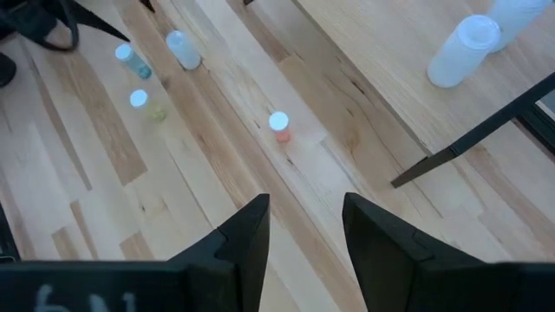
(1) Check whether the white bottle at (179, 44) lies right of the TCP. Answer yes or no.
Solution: No
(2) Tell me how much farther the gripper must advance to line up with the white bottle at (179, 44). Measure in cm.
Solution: 35.7 centimetres
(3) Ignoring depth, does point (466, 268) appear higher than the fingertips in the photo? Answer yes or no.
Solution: No
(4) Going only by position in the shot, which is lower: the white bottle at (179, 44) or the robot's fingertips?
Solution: The robot's fingertips
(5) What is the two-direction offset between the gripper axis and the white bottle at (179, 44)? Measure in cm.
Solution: Left by 16.1 centimetres, then up by 6.6 centimetres
